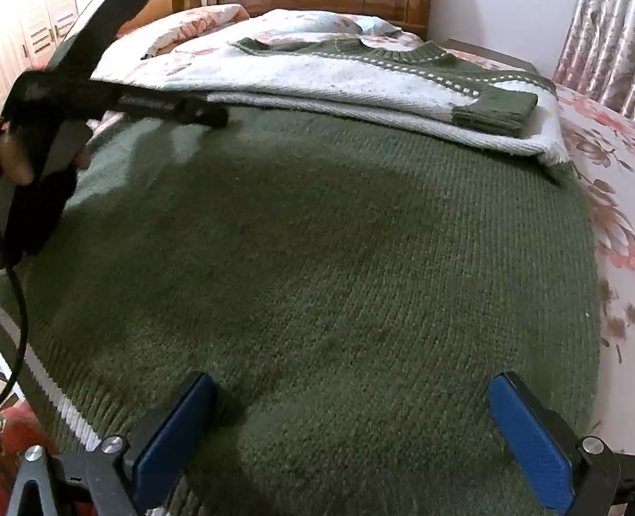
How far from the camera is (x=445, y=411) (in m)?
0.099

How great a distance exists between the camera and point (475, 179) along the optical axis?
17.8cm

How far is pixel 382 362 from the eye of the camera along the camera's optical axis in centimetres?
11.4

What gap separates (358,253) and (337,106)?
0.143 metres

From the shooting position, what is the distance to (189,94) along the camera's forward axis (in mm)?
284

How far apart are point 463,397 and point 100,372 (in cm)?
15.4

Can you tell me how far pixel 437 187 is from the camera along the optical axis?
0.174 meters

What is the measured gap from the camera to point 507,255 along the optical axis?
0.456ft

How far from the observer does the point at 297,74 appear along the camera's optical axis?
0.838ft

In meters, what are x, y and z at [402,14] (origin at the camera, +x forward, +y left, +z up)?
(1.266, -0.381, 1.248)

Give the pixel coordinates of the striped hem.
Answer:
[91, 435]

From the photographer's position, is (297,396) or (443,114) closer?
(297,396)

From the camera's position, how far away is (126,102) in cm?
14.9

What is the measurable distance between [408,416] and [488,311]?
56 millimetres

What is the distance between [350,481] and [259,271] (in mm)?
95

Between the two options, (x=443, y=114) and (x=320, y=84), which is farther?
(x=320, y=84)

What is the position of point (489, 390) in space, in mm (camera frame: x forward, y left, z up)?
(100, -62, -48)

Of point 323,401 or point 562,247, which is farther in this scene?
point 562,247
